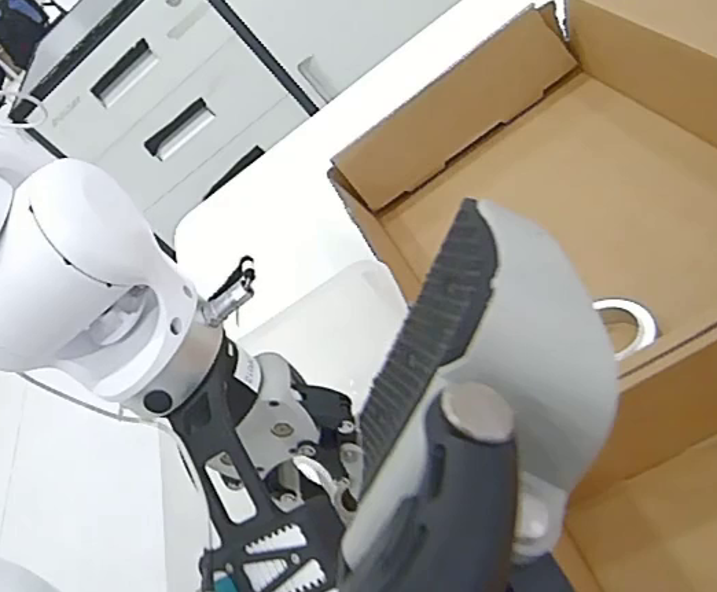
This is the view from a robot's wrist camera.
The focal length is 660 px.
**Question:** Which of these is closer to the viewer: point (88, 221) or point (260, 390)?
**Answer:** point (88, 221)

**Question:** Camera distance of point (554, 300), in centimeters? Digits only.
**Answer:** 9.7

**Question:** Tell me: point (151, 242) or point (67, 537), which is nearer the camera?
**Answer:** point (151, 242)

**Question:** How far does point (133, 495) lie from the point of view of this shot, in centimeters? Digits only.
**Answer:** 173.3

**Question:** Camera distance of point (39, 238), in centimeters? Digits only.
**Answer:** 26.9

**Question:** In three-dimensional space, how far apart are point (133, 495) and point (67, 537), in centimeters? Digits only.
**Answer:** 26.9

